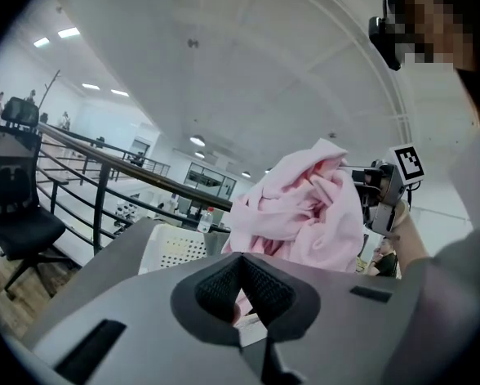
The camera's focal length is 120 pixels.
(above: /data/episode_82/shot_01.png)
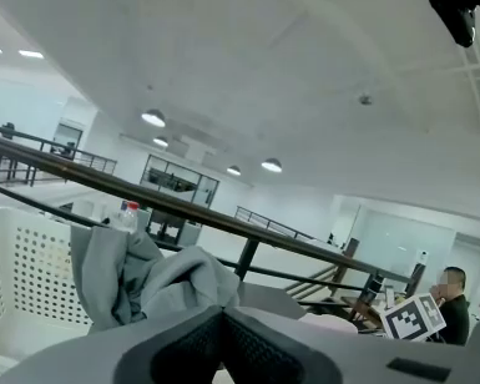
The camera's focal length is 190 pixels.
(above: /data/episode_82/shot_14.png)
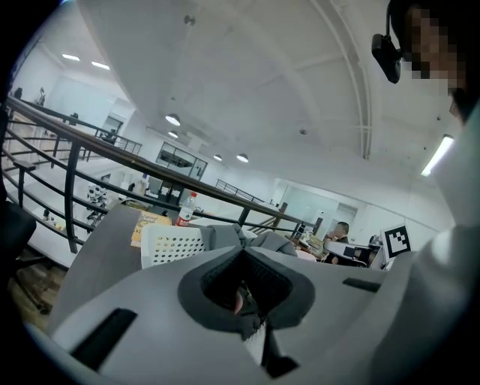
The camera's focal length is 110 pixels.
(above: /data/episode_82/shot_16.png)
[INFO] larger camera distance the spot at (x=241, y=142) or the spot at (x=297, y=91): the spot at (x=241, y=142)
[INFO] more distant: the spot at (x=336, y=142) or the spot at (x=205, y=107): the spot at (x=205, y=107)
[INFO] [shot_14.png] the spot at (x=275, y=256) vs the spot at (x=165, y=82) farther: the spot at (x=165, y=82)
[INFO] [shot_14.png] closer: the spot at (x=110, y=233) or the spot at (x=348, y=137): the spot at (x=110, y=233)
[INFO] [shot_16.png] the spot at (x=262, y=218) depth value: 3.62 meters
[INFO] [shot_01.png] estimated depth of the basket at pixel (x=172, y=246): 0.30 meters
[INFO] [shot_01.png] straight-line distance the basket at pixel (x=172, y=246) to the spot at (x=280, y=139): 4.66 meters
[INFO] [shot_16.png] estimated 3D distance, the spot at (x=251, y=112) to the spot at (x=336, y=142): 2.92 meters
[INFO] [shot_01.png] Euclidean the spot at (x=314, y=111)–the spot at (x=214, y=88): 2.71 meters
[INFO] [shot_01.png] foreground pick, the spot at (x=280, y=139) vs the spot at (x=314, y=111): the spot at (x=314, y=111)
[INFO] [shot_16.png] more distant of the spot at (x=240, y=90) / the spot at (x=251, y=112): the spot at (x=251, y=112)
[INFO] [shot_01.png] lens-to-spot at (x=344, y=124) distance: 2.30 meters
